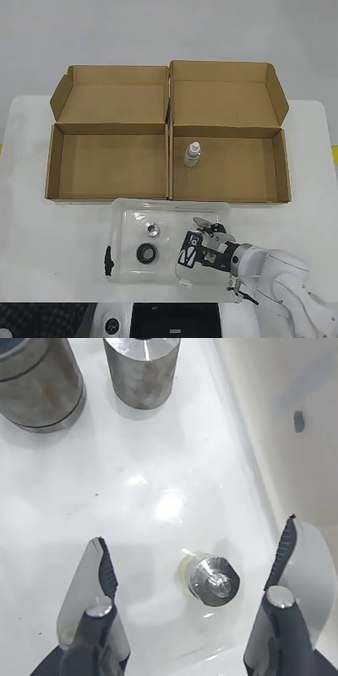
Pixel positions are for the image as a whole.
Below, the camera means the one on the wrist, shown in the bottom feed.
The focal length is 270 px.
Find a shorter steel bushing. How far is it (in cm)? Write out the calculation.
Location: (139, 356)
Endpoints: (104, 346), (179, 346)
Size in pixels = 179 - 104 = 75 px
Actual size ≈ 3.5 cm
Depth = focal length × actual size / size in pixels = 270 × 3.5 / 75 = 12.6 cm
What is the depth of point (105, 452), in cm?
16.9
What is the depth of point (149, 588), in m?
0.174
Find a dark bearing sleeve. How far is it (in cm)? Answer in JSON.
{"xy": [0, 347], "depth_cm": 9.3}
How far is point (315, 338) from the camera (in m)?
0.103
